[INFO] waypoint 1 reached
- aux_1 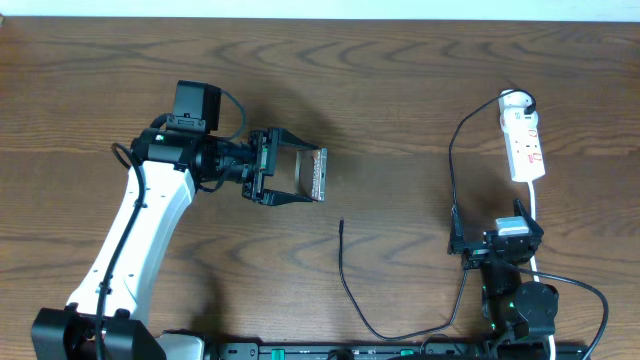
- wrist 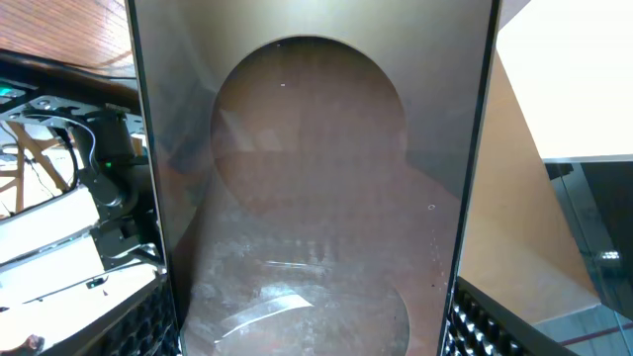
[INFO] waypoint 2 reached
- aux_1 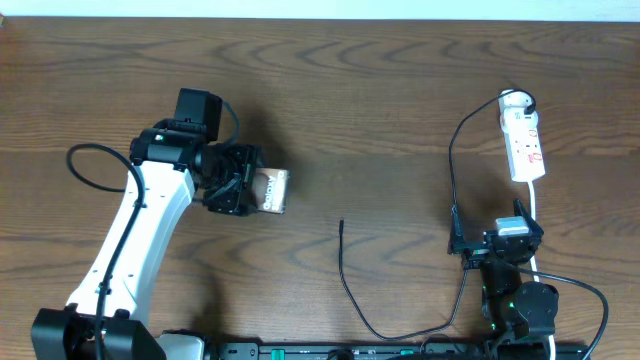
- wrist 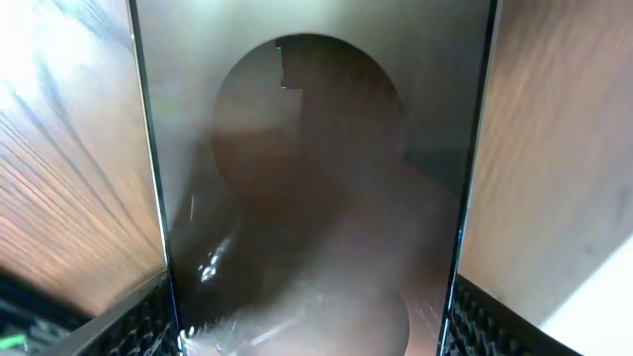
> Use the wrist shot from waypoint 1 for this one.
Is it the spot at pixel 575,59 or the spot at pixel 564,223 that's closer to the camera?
spot at pixel 575,59
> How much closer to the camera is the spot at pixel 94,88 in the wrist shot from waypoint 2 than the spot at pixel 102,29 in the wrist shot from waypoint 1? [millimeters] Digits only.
125
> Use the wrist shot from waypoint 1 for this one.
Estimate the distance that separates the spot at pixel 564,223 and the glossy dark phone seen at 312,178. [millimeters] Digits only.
995
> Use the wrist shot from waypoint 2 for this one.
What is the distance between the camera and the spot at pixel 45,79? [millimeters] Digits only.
169
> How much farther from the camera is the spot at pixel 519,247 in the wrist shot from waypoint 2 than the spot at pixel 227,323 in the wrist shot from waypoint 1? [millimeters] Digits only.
361
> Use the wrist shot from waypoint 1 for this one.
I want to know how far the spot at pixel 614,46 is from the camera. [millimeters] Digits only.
538
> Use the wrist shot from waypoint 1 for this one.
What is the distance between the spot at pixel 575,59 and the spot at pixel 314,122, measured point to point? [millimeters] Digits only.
778
